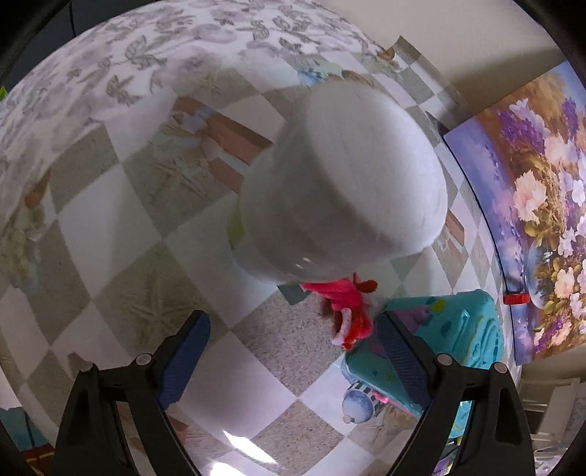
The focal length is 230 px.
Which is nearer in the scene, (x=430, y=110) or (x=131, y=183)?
(x=131, y=183)

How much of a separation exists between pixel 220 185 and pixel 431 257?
0.199 meters

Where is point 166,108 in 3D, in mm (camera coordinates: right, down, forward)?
(-96, -110, 126)

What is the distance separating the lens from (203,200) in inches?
5.05

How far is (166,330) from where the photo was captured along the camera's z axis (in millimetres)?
109

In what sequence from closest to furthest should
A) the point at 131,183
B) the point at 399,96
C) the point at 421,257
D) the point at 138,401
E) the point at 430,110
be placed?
the point at 138,401, the point at 131,183, the point at 421,257, the point at 399,96, the point at 430,110

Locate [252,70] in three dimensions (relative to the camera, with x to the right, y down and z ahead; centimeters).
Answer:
(-3.7, -17.0, 15.8)

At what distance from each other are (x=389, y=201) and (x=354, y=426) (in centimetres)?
18.4

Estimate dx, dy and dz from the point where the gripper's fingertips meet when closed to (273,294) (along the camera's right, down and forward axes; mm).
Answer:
(-11, -9, 4)

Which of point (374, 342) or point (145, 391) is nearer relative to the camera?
point (145, 391)

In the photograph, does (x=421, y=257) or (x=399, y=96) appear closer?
(x=421, y=257)

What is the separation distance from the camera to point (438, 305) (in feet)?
0.333

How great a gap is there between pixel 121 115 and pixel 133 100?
0.057 feet

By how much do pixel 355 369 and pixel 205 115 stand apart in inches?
8.20

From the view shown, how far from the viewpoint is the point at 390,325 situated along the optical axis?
95 mm

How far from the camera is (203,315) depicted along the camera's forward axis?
104 millimetres

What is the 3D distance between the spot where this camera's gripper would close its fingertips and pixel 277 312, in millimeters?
10

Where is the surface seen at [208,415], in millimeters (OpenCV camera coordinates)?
(-52, 103, 106)

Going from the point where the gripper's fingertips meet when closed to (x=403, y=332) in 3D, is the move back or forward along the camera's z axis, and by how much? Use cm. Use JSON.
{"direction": "back", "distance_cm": 4.4}

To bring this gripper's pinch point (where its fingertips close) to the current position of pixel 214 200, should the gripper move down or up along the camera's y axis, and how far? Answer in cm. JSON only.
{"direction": "up", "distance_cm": 6.6}

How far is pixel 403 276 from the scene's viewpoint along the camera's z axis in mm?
173

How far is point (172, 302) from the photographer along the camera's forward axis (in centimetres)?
11.3

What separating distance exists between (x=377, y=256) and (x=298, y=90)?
0.635 feet

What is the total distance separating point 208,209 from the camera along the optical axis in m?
0.129

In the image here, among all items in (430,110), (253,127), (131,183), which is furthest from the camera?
(430,110)

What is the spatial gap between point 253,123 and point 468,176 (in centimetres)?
32.1

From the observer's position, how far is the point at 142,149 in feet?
0.384
